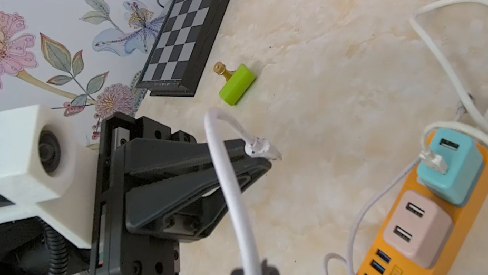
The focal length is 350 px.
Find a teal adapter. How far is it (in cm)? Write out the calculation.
Location: (448, 173)
Edge pixels: (436, 195), (466, 135)
Apparent span = sqrt((466 - 436)**2 + (195 - 135)**2) = 67 px
Real span ~ 4.5 cm
Distance from the camera = focal length * real span / apparent span = 350 * 4.5 / 67 = 23.5 cm
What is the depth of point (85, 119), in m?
0.76
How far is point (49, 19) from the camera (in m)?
0.69
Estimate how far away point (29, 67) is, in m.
0.68
